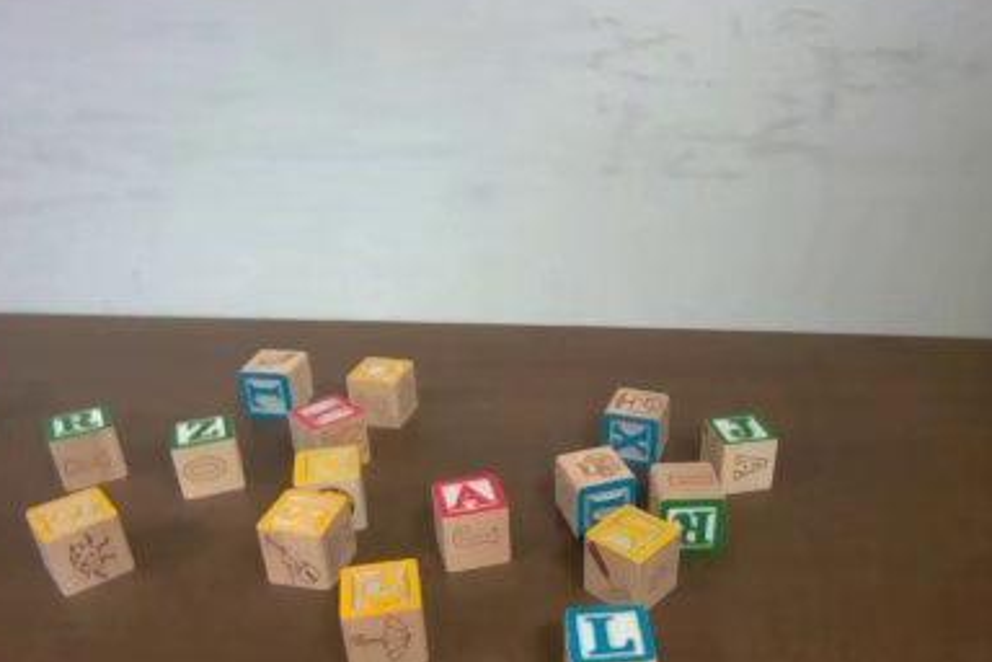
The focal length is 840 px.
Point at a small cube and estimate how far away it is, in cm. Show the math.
Location: (78, 531)
Edge pixels: (65, 498), (97, 583)
Apparent size = √((97 − 65)² + (583 − 498)²) = 91 px
Real size ≈ 4.0 cm
Depth = focal length × real size ÷ apparent size = 840 × 4.0 ÷ 91 = 36.9 cm
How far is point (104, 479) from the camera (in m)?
0.437
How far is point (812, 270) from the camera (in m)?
0.606
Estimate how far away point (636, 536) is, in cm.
35.1
